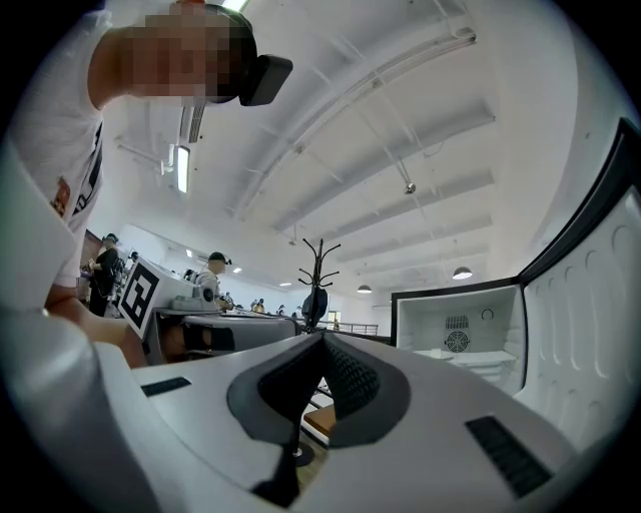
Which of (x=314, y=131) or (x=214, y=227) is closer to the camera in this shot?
(x=314, y=131)

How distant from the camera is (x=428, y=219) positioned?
3804 mm

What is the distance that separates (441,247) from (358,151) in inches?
169.41

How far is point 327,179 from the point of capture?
3307mm

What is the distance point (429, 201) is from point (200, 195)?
20.021 feet

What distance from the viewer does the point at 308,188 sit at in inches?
141.02

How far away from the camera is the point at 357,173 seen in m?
3.06

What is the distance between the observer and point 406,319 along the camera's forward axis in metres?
0.58

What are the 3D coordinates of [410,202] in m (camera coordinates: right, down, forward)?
(2.303, -1.366, 3.530)

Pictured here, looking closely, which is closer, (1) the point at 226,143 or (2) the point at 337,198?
(1) the point at 226,143

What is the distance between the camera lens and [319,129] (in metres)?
2.11

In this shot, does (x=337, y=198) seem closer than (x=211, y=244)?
Yes

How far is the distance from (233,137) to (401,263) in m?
6.67

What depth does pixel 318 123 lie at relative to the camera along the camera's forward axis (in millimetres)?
1991

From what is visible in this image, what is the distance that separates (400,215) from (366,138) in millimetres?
2273

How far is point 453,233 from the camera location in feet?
12.18

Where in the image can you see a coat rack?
(316, 273)

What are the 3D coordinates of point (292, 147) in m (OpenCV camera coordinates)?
(-0.517, -1.898, 2.327)
